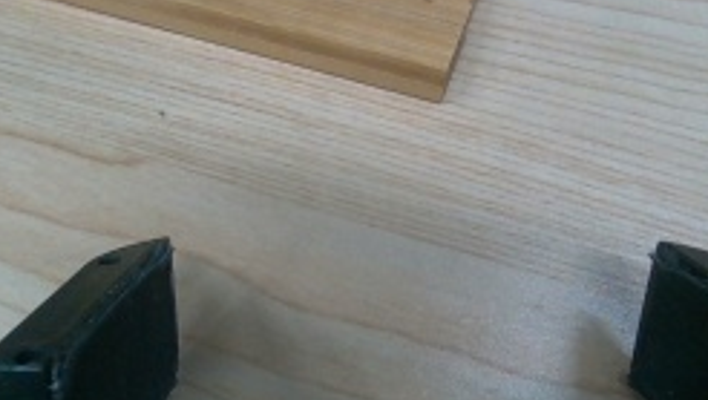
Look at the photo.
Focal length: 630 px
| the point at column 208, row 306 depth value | 10.6 centimetres. |
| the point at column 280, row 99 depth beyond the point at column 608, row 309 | 2.4 centimetres. |
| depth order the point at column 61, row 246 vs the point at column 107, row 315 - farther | The point at column 61, row 246. |
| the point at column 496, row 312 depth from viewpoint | 10.7 centimetres. |
